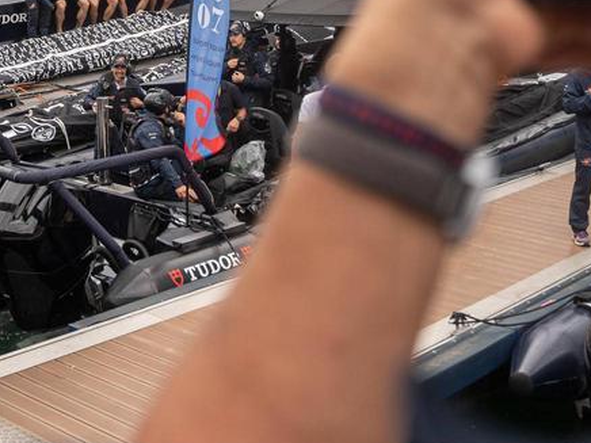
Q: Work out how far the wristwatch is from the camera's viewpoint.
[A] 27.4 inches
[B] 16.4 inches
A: [A] 27.4 inches
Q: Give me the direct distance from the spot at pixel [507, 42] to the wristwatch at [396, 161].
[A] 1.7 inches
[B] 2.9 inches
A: [B] 2.9 inches
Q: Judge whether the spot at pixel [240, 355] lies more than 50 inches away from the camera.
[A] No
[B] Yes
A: [A] No
